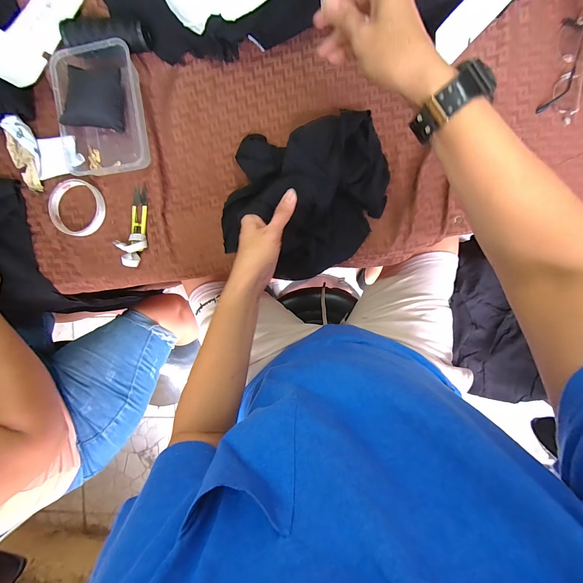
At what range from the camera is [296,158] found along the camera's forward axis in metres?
0.370

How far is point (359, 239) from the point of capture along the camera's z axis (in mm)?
421

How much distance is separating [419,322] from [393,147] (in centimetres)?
29.8

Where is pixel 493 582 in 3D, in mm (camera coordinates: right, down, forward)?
(111, 160, 151)

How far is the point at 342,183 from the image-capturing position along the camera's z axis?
0.395 metres

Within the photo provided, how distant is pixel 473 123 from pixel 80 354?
0.741 m

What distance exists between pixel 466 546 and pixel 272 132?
0.496 m

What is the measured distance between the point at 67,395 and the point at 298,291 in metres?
0.520

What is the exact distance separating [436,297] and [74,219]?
0.630m

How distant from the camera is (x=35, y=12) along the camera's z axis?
40.1 cm

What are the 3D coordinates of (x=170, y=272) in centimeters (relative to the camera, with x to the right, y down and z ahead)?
(-18.8, -3.0, 42.7)

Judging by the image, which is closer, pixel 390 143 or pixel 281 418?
pixel 281 418

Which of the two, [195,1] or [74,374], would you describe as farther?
[74,374]

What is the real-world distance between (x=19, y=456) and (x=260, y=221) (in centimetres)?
44.4

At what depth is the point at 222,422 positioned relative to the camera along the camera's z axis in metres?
0.351

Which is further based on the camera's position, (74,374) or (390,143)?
(74,374)

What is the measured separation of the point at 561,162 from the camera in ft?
1.286

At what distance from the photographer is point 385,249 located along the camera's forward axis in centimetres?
42.7

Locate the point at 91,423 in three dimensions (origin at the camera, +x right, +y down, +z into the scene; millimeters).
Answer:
(-402, 264, 551)

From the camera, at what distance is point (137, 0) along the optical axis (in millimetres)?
382

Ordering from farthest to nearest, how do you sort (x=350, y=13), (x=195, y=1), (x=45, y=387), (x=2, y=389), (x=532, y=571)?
1. (x=45, y=387)
2. (x=2, y=389)
3. (x=195, y=1)
4. (x=350, y=13)
5. (x=532, y=571)

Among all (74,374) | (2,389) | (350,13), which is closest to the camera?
(350,13)

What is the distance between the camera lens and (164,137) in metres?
0.434
